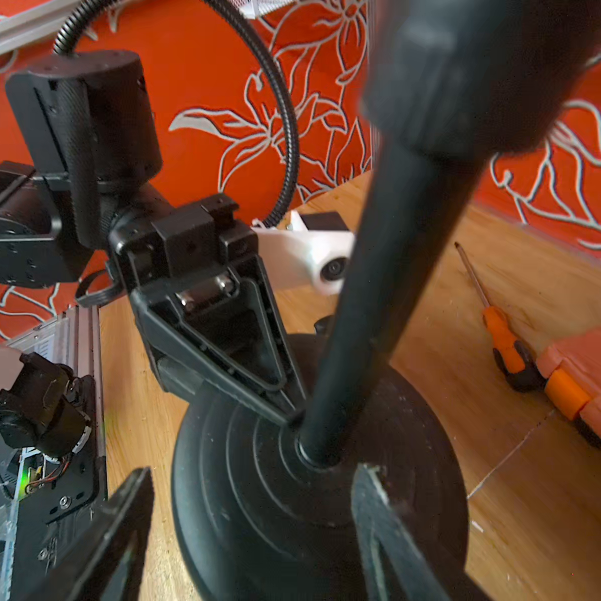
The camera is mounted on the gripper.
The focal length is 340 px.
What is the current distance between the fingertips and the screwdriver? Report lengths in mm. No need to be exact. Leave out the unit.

406

